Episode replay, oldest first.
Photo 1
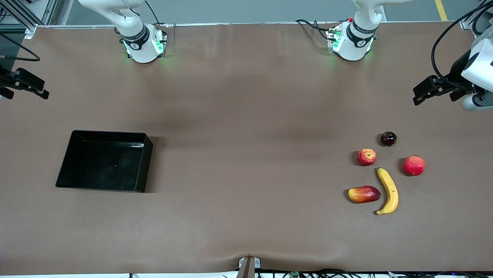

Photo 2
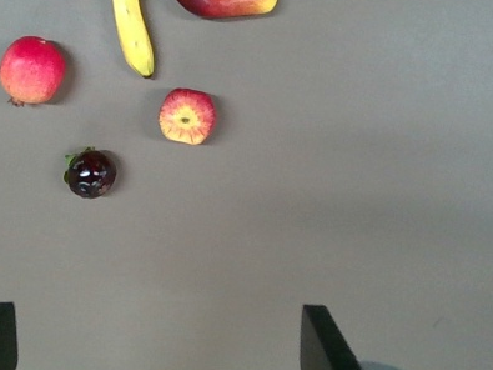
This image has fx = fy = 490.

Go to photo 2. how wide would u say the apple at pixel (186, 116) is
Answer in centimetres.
6.7 cm
